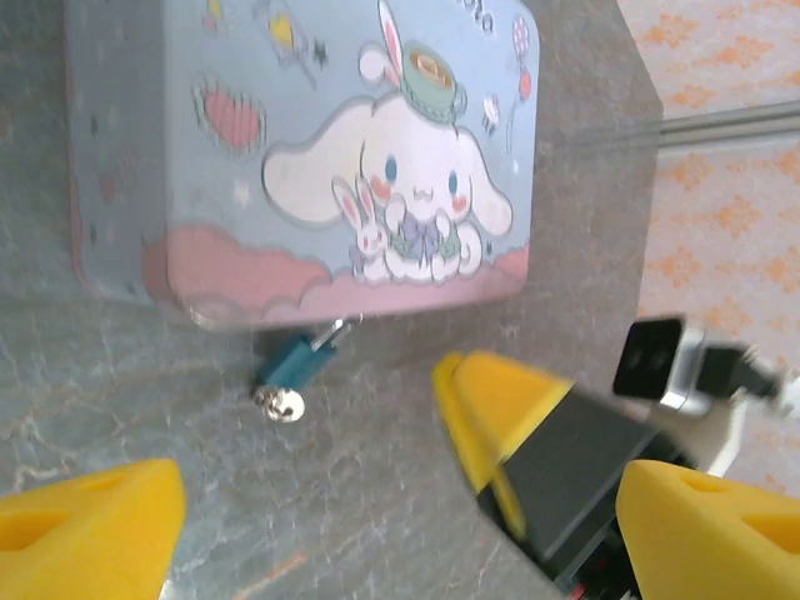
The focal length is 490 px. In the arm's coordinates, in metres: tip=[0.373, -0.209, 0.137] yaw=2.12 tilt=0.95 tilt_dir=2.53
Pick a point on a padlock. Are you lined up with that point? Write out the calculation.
Padlock: at (298, 363)
Spot straight below the gripper: (125, 378)
Offset right in the picture ≈ 0.056 m
Offset up in the picture ≈ -0.003 m
Picture right, in the arm's axes = (cos(yaw), sin(yaw)) = (cos(2.12), sin(2.12)) = (-0.522, 0.853)
Picture up, in the arm's axes = (-sin(yaw), cos(yaw)) = (-0.853, -0.522)
Move = offset right × picture right + offset up × picture up = 0.056 × (-0.522, 0.853) + (-0.003) × (-0.853, -0.522) = (-0.027, 0.049) m
Target = tip + move = (0.373, -0.209) + (-0.027, 0.049) = (0.346, -0.160) m
Length of the move = √((-0.027)² + 0.049²) = 0.056 m
Lined up (within 0.02 m)? 0.056 ≥ 0.02, so no
